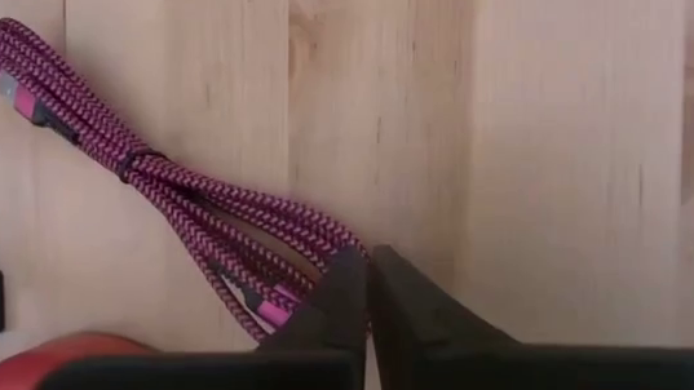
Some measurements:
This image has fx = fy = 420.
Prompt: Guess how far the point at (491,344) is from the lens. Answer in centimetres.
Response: approximately 6.1cm

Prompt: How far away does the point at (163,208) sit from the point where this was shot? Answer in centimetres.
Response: approximately 12.4cm

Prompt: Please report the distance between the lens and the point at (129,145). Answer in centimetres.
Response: approximately 12.7cm

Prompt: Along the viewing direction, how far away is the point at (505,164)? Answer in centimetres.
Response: approximately 10.2cm

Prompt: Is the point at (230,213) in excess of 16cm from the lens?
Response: no

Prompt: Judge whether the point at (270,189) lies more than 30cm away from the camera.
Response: no

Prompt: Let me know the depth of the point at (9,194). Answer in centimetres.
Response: approximately 16.0cm

